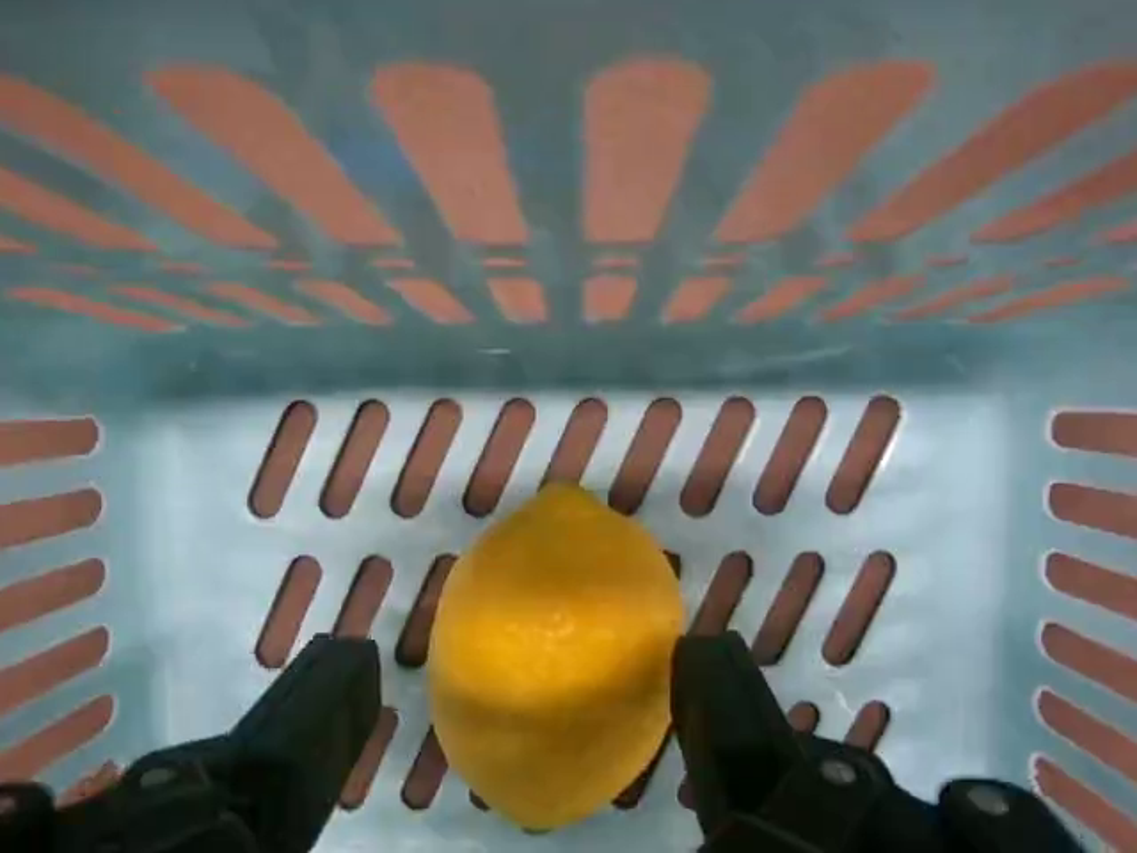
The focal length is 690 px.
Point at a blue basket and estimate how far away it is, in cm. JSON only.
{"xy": [198, 516], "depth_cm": 20.6}
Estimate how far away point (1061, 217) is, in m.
0.097
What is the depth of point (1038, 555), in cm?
18.9
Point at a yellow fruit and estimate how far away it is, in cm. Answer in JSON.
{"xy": [555, 660], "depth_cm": 14.9}
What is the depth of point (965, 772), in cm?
20.9
